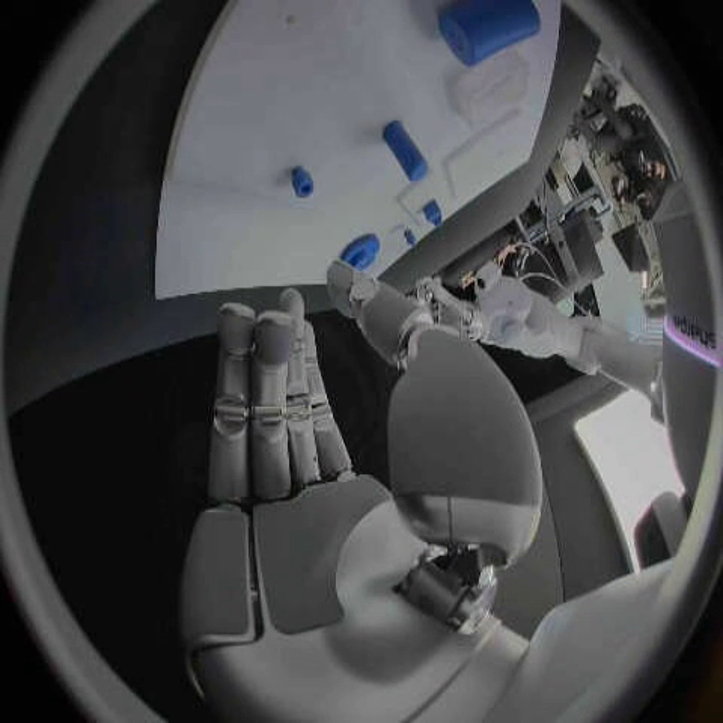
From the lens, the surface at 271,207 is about 13.3 centimeters away.
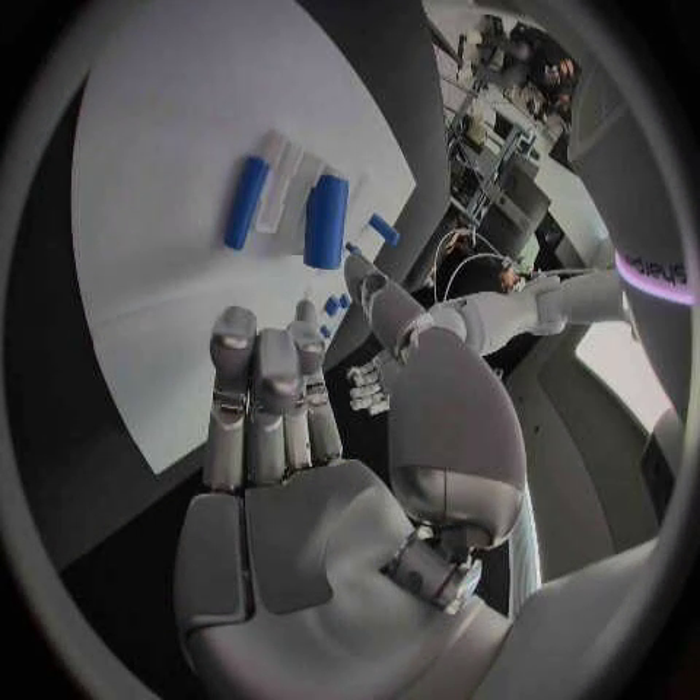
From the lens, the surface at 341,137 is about 12.5 centimeters away.
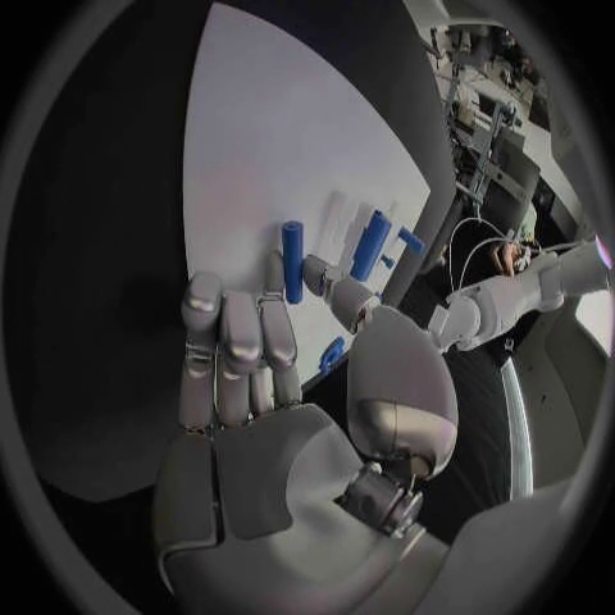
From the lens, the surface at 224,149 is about 7.0 centimeters away.
